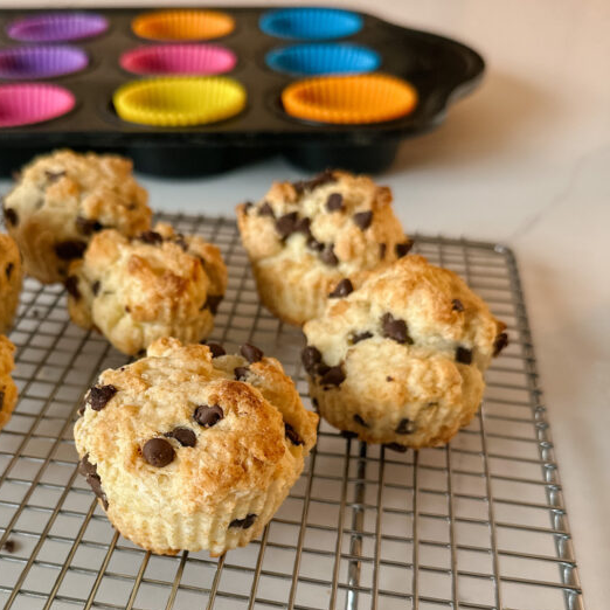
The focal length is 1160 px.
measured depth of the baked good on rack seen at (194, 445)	37.4 cm.
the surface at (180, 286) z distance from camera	42.9 cm.
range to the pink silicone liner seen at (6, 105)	57.6 cm.
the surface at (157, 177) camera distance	57.1 cm.
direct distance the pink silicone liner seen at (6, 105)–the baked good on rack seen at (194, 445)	27.6 cm.
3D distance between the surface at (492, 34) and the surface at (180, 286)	41.4 cm.
